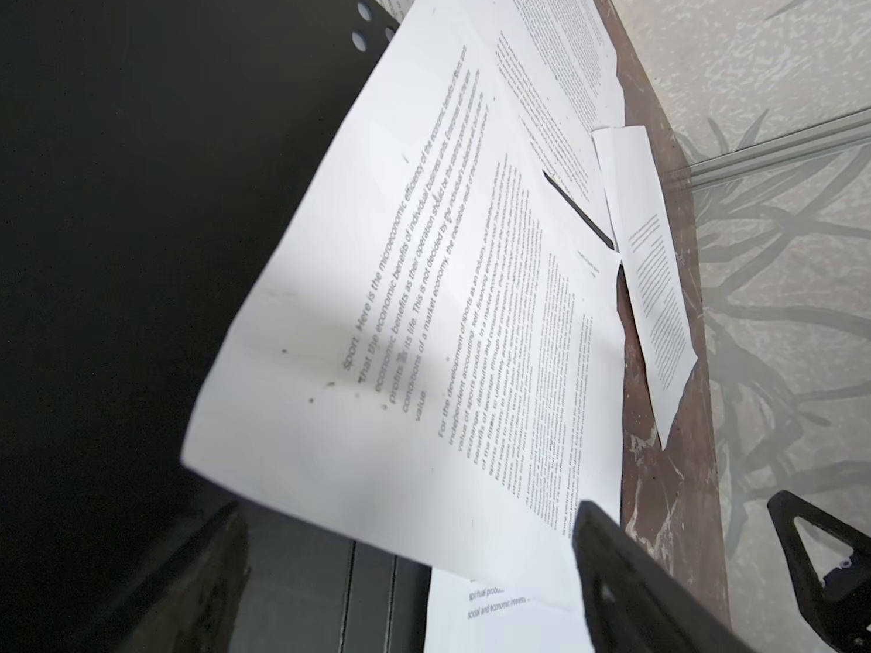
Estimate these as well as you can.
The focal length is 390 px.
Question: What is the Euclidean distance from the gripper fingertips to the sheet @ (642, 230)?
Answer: 443 millimeters.

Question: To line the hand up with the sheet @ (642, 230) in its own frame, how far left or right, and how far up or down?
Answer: Right 262 millimeters and down 41 millimeters.

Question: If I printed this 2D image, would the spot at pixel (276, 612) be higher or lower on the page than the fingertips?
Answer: Lower.

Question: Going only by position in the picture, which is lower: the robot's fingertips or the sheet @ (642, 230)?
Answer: The robot's fingertips.

